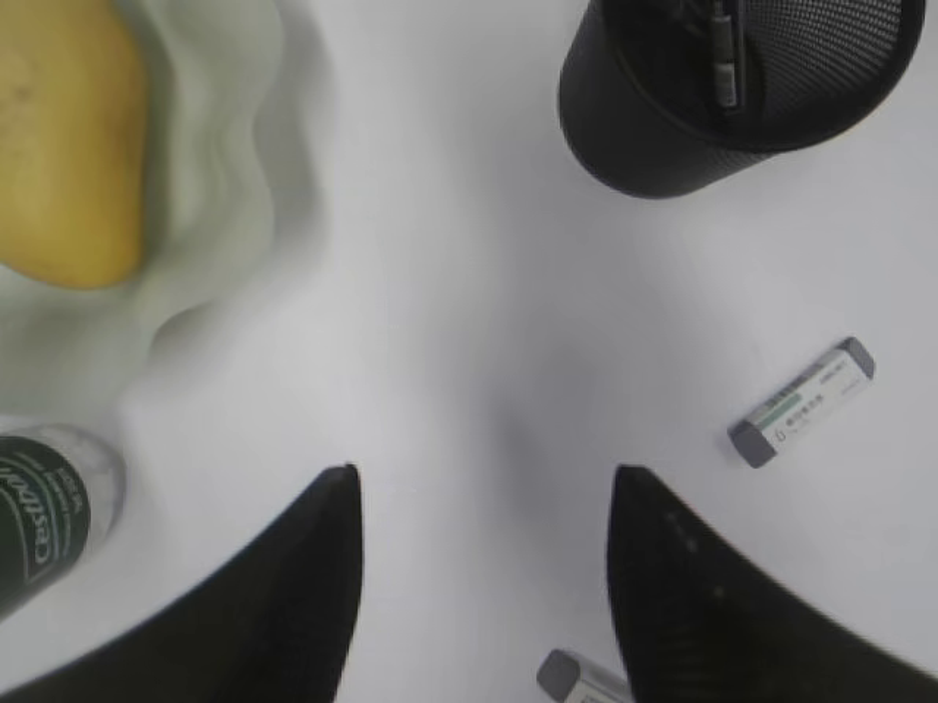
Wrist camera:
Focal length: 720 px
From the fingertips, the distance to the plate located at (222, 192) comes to 173 millimeters.
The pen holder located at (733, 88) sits 244 millimeters from the camera.
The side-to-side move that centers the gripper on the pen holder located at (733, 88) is 85 millimeters to the right.
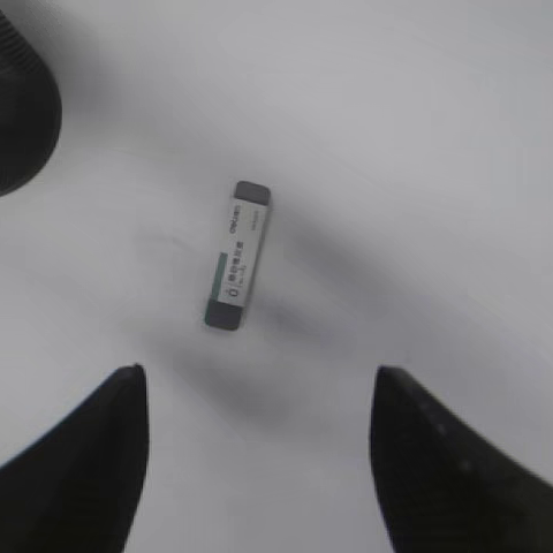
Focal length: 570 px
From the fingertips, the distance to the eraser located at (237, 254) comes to 124 millimeters.
